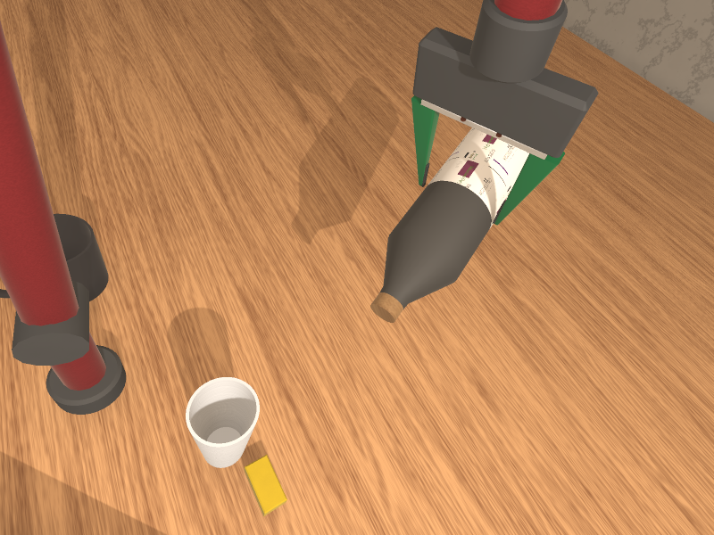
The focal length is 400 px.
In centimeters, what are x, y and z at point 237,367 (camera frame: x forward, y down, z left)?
(53.3, 13.2, 15.7)

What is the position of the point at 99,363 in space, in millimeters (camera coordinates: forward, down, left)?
(436, 103, 278)

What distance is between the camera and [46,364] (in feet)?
1.208

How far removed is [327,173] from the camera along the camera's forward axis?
33.12 inches

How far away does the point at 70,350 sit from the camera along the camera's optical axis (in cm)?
36.6

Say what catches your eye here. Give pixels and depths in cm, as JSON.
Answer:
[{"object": "bottle", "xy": [447, 221], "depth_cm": 41.3}, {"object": "cup", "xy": [222, 419], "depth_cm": 46.4}, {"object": "block", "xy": [265, 485], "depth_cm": 43.8}]

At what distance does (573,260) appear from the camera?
857mm

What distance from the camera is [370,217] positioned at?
78.8cm

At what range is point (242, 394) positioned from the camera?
16.51 inches

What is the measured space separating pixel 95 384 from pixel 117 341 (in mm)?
81

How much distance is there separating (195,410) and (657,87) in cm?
227.4

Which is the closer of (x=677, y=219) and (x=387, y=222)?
(x=387, y=222)

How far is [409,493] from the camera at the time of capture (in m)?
0.486

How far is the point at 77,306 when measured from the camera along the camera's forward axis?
0.364 meters

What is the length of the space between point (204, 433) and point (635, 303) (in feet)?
2.706

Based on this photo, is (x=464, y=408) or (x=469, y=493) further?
(x=464, y=408)

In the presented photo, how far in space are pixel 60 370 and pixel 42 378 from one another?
10.0 cm
